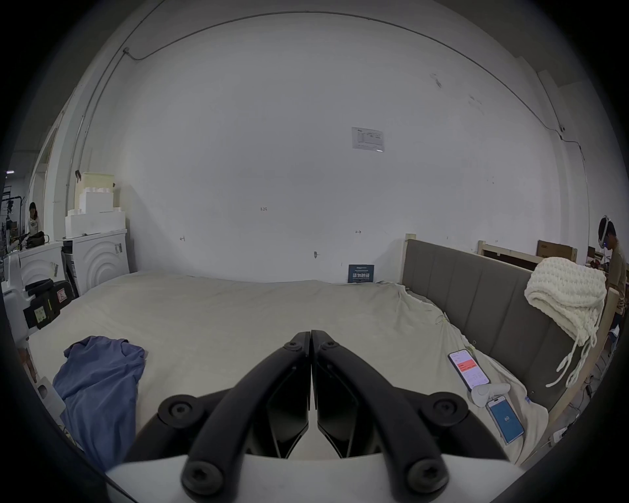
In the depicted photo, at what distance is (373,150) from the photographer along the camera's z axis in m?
1.096

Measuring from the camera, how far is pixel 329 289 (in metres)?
1.062

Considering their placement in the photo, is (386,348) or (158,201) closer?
(386,348)

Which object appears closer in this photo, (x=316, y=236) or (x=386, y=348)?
(x=386, y=348)

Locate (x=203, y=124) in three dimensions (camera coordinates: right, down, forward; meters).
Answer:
(-0.828, -0.951, 1.011)

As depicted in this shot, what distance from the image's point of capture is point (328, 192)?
1.140 m

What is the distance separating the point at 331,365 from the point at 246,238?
1201 millimetres

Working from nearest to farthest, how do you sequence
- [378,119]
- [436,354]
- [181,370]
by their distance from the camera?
[181,370], [436,354], [378,119]

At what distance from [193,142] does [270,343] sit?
143.0 cm

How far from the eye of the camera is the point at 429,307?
2.303 ft

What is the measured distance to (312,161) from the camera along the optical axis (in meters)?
1.104

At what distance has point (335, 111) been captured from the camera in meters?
1.038

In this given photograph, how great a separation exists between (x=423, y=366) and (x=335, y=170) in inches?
44.16

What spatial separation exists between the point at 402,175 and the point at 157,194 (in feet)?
6.114

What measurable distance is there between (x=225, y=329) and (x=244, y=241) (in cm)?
69.6

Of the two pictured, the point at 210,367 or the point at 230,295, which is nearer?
the point at 210,367

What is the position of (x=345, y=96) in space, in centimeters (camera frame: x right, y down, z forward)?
(21.8, -110.9, 101.5)

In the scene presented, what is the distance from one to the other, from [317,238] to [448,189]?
108.1 centimetres

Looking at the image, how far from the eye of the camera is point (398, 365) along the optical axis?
43.9 cm

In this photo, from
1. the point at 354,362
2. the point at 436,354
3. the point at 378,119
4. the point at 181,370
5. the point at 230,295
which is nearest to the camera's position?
the point at 354,362

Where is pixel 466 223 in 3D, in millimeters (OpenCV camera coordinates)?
(1249, -238, 1189)

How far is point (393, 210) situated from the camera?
116.7 centimetres

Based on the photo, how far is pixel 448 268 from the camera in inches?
26.52
